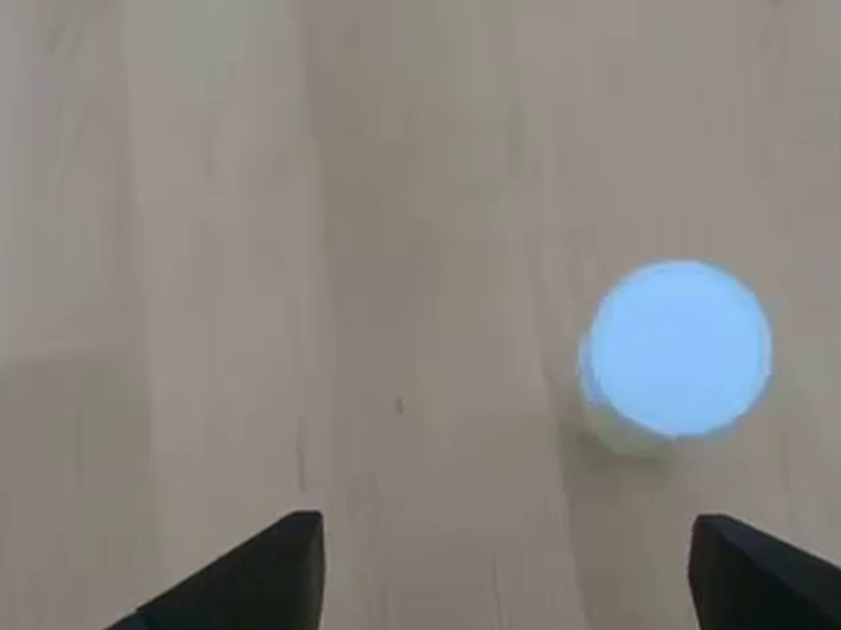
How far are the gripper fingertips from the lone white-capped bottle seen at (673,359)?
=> 0.035 meters
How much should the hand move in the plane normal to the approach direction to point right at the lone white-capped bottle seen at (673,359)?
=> right 0.023 meters, then up 0.023 meters
